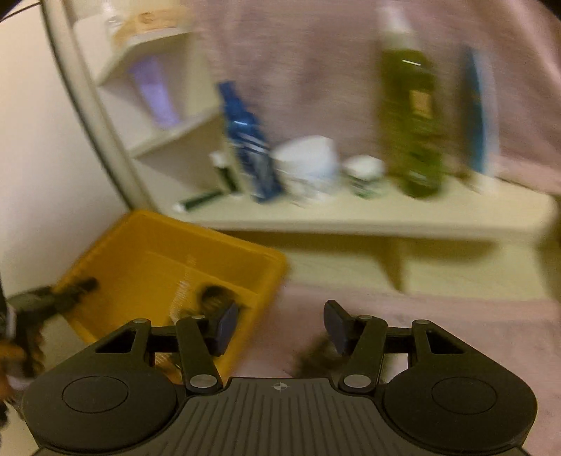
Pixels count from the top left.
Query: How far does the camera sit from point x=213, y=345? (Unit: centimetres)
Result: 9
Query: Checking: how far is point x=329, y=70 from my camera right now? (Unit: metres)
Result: 0.18
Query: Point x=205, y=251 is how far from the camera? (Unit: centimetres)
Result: 29
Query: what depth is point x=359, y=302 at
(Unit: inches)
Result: 9
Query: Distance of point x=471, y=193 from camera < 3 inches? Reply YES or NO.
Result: NO
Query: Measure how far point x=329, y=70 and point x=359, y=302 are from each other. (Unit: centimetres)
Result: 24
